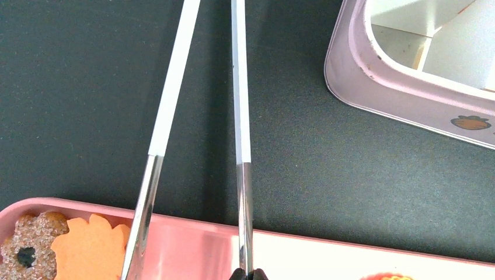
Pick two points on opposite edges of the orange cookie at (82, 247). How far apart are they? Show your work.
True span ≈ 3.9 cm
Opposite edges: (51, 247), (125, 247)
Span in the image = 125 - 51 = 74 px
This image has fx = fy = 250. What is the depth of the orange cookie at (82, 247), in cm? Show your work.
Distance = focal length · true span / span in the image = 250 · 3.9 / 74 = 13.2 cm
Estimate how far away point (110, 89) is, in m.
0.143
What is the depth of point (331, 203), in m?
0.132
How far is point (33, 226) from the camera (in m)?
0.133
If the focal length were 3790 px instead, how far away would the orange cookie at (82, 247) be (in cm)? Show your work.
Distance = focal length · true span / span in the image = 3790 · 3.9 / 74 = 199.7 cm
